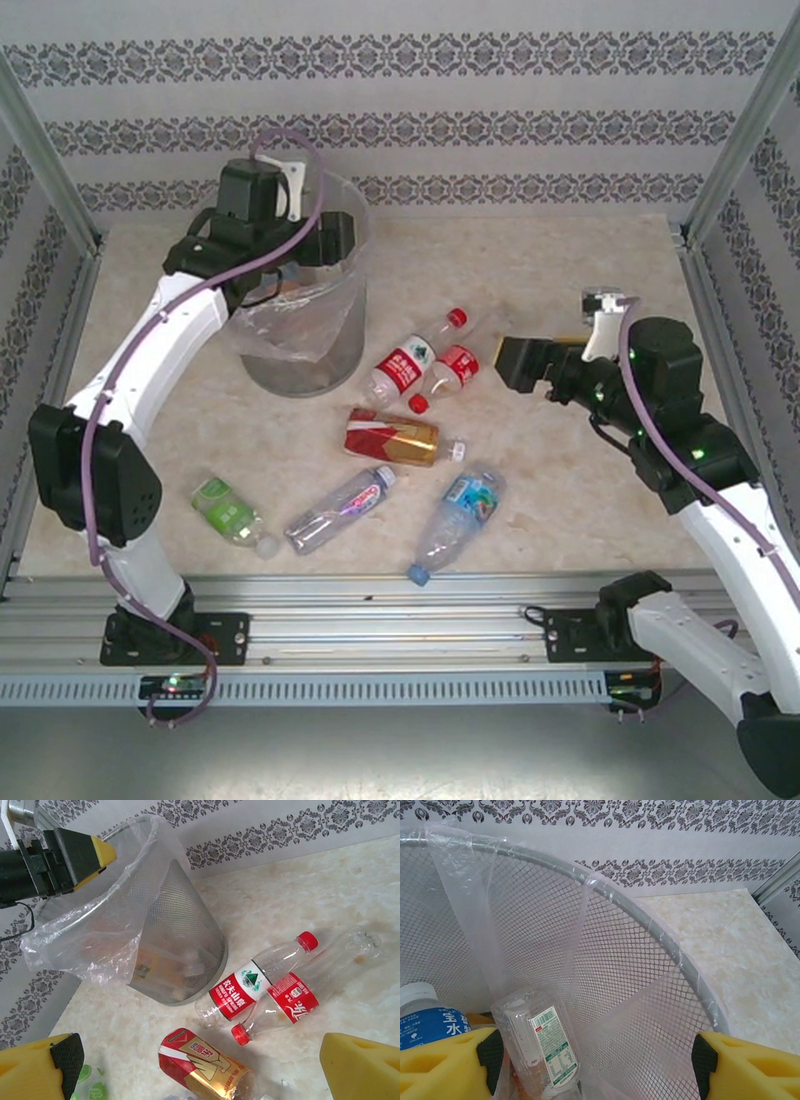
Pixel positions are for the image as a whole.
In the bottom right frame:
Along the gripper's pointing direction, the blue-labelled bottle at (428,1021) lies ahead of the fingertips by 2.7 in.
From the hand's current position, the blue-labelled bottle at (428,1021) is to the left.
